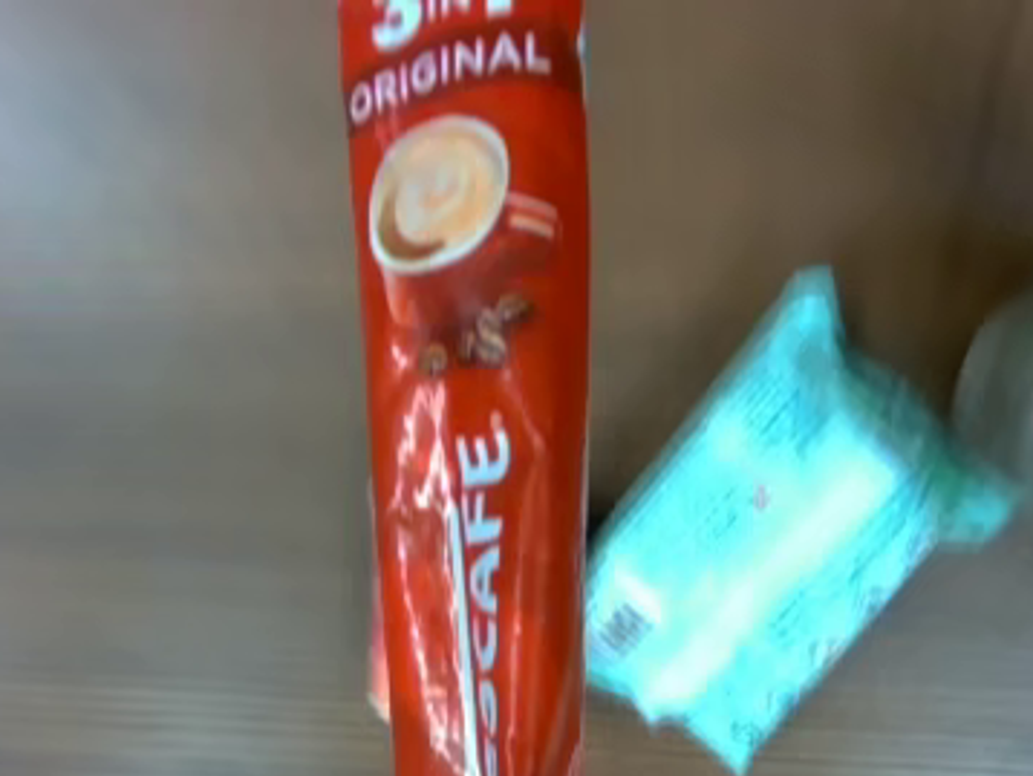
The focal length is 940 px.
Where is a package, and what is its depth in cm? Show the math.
Location: (774, 529)
Edges: (600, 685), (907, 393)
Apparent size = sqrt((907 - 600)^2 + (685 - 393)^2) = 424 px
Actual size: about 12.0 cm
Depth = focal length * actual size / apparent size = 940 * 12.0 / 424 = 26.6 cm
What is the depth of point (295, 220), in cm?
26.6
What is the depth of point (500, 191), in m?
0.092
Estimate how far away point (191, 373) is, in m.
0.283
